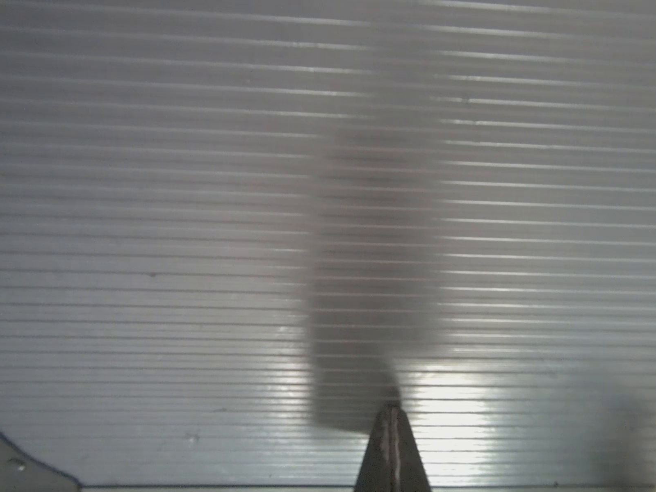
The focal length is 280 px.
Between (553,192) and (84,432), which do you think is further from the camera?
(84,432)

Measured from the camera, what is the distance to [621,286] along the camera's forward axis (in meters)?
0.066

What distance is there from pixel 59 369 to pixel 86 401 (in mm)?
12

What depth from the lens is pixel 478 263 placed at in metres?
0.068

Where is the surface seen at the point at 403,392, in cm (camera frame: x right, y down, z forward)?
(2.3, 4.1, 8.0)

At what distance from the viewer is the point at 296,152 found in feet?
0.215

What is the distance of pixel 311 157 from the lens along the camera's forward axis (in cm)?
6.5

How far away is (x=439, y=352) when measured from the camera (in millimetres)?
75

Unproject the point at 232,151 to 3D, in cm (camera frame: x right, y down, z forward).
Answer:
(-2.1, -2.0, 6.7)

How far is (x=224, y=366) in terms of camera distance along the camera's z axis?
83 millimetres

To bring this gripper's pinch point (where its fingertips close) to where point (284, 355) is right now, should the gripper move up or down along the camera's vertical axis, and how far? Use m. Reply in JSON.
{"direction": "up", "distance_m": 0.023}

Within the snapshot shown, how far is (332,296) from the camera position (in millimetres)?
73

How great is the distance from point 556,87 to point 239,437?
0.126 meters

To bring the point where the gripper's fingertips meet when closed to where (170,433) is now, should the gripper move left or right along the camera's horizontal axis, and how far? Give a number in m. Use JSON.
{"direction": "left", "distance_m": 0.062}

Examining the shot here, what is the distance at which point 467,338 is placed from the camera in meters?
0.073

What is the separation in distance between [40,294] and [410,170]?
0.102 metres

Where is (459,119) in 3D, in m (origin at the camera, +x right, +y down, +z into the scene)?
(0.030, -0.027, 0.060)

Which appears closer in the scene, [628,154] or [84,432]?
[628,154]

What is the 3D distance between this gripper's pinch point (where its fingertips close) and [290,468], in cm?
3.2

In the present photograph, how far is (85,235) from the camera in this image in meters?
0.077

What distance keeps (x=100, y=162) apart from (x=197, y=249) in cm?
2.7

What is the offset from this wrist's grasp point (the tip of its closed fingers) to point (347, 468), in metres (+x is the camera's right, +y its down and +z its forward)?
(-0.005, 0.020, 0.000)

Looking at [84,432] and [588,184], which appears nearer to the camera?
[588,184]

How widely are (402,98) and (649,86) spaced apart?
0.056 meters

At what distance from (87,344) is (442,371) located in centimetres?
10.2
